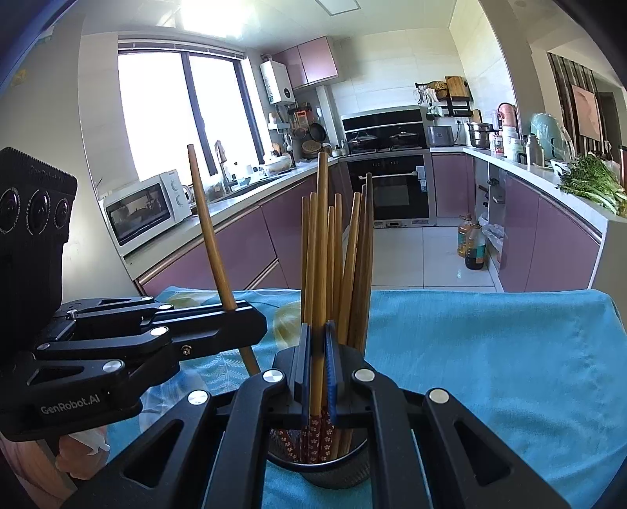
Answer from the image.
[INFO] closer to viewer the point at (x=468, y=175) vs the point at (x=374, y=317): the point at (x=374, y=317)
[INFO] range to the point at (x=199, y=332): 0.08 m
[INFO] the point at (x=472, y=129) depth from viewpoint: 1.38 m
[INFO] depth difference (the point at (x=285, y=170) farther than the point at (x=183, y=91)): 0.70 m
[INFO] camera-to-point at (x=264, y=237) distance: 1.19 m
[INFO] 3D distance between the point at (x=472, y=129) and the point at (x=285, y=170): 1.65 m
